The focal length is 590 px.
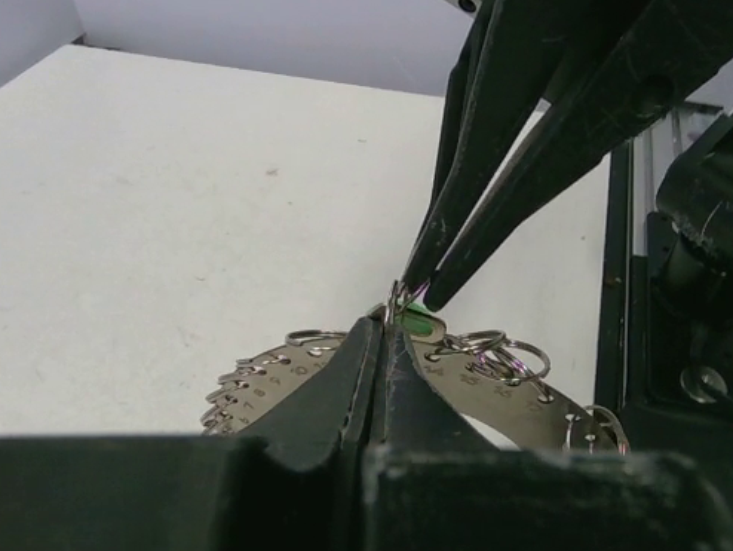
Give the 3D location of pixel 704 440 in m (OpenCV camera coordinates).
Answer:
(0.218, 0.106, 0.362)

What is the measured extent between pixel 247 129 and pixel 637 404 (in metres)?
0.47

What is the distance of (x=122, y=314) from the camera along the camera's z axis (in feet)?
1.51

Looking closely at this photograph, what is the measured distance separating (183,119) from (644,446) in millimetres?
551

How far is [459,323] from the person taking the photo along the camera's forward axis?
0.44 metres

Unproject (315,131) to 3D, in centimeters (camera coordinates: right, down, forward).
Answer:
(-5.4, -15.3, 62.3)

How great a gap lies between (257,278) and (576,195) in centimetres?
30.1

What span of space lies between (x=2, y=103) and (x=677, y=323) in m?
0.74

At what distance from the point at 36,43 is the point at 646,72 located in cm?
84.5

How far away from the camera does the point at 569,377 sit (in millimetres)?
401

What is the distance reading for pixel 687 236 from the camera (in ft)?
1.24

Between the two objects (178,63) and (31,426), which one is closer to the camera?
(31,426)

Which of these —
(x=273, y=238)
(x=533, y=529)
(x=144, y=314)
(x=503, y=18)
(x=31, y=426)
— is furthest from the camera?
(x=273, y=238)

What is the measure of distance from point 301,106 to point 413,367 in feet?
1.94

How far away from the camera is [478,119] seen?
134 mm

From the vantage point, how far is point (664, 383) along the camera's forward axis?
384 mm

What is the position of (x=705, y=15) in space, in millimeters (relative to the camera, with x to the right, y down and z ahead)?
(65, -49, 106)

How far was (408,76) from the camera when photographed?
0.71 meters

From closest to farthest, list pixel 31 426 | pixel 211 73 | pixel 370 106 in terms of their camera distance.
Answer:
pixel 31 426 < pixel 370 106 < pixel 211 73

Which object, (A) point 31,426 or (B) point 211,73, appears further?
(B) point 211,73

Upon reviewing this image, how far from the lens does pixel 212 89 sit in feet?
2.27

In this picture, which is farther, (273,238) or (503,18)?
(273,238)

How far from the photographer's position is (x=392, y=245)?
0.50 meters
